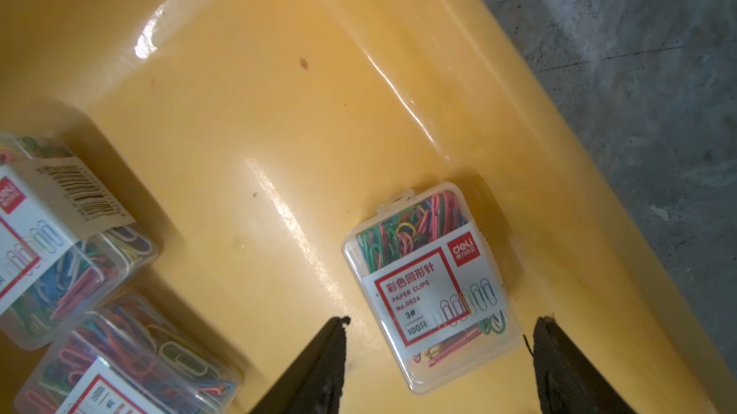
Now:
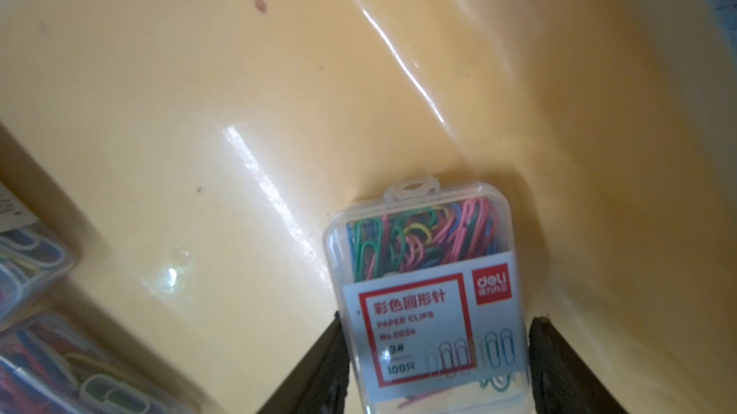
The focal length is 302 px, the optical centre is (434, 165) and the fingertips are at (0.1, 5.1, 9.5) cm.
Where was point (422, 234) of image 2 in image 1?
[409, 229]
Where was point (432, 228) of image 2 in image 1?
[415, 224]
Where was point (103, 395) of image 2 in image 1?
[174, 357]
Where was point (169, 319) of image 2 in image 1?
[226, 298]
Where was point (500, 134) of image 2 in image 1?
[470, 147]
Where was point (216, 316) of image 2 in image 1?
[261, 295]
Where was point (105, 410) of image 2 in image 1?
[177, 368]
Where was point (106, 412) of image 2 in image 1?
[177, 369]
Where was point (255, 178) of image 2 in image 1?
[295, 186]
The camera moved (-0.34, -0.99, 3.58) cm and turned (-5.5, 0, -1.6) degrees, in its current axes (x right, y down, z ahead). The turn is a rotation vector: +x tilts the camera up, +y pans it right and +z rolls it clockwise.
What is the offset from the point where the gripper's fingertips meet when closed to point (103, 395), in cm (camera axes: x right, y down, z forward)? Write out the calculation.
In image 1: (174, 357)
Lens distortion: small
Without the rotation = (174, 357) rotated by (5.5, 0, 1.6) degrees = (183, 312)
Disparity in y = 312 − 395 = -83 px
Pixels from centre = 312 − 165 = 147 px
Depth = (focal length × move down − pixels from centre × move ahead) / disparity = (302 × (-0.99) − 147 × 3.58) / (-83) = (-298.98 − 526.26) / (-83) = -825.24 / (-83) = 9.9 cm
Right of the camera ≈ -11.0 cm
Down from the camera ≈ 7.1 cm
Offset = (right, down, depth) − fingertips = (-11.0, 7.1, 9.9) − (0.1, 5.1, 9.5) = (-11.1, 2.0, 0.4) cm
Between the fingers? no
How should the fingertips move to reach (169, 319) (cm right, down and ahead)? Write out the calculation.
In image 1: (226, 298)
Lens distortion: small
Without the rotation = (226, 298) rotated by (5.5, 0, 1.6) degrees = (230, 259)
Disparity in x = 230 − 169 = 61 px
Pixels from centre = 230 − 434 = -204 px
Depth = (focal length × move right − pixels from centre × move ahead) / disparity = (302 × (-0.34) − (-204) × 3.58) / 61 = (-102.68 − (-730.32)) / 61 = 627.64 / 61 = 10.3 cm
Right of the camera ≈ -9.1 cm
Down from the camera ≈ 4.9 cm
Offset = (right, down, depth) − fingertips = (-9.1, 4.9, 10.3) − (0.1, 5.1, 9.5) = (-9.2, -0.2, 0.8) cm
Between the fingers? no
